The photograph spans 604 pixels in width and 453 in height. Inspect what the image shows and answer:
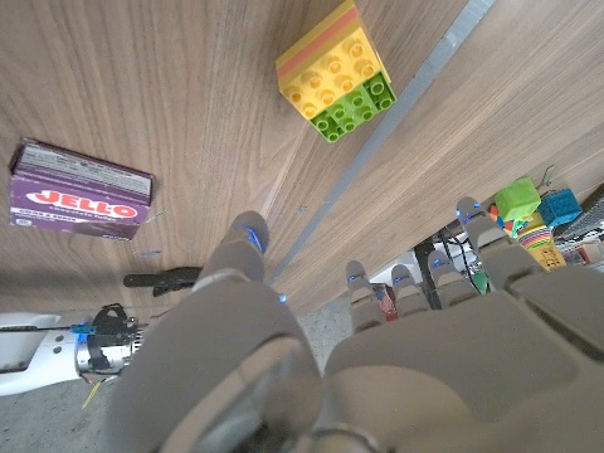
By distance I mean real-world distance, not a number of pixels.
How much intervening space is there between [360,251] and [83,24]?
462 mm

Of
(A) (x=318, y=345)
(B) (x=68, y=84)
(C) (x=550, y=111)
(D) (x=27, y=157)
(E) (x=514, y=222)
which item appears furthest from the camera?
(A) (x=318, y=345)

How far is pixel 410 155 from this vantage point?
31.3cm

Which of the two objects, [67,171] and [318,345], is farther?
[318,345]

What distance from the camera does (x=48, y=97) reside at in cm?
22.4

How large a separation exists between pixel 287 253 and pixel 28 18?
0.379 metres

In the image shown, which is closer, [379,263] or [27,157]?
[27,157]

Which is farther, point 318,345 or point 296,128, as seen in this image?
point 318,345

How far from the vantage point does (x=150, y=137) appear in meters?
0.260

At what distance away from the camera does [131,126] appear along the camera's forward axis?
0.816 ft

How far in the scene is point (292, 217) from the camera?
39.8cm

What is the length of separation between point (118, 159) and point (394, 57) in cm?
25.0

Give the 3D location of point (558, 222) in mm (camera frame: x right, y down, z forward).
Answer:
(588, -10, 561)

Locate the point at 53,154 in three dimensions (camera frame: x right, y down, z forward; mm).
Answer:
(-191, -51, 254)

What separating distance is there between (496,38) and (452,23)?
4.5 cm

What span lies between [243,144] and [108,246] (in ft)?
0.839

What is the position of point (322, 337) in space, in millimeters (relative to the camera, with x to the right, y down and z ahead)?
(82, 378, 1010)

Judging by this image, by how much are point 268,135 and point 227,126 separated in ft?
0.117

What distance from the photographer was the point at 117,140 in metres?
0.260

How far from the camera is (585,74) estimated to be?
0.778ft

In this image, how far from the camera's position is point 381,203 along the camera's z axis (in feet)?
1.305

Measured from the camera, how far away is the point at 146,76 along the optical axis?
21.4 cm

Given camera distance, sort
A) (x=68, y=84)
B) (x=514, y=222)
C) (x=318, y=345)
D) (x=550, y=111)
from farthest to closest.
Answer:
1. (x=318, y=345)
2. (x=514, y=222)
3. (x=550, y=111)
4. (x=68, y=84)
